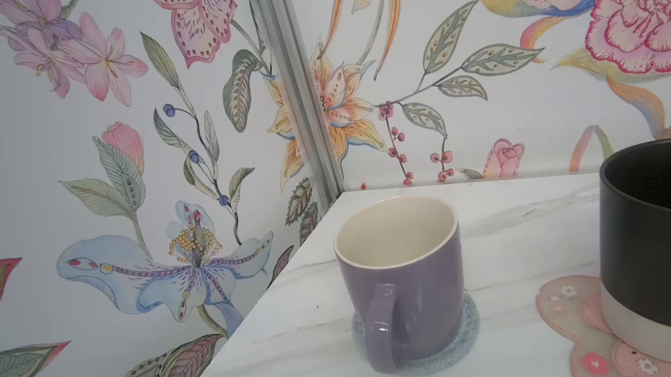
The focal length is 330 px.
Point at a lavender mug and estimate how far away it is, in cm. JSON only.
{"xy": [406, 290], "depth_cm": 19.7}
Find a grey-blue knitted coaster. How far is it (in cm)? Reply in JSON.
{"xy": [419, 367], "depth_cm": 23.9}
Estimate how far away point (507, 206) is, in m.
0.376
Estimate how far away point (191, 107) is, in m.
0.355
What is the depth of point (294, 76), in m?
0.487
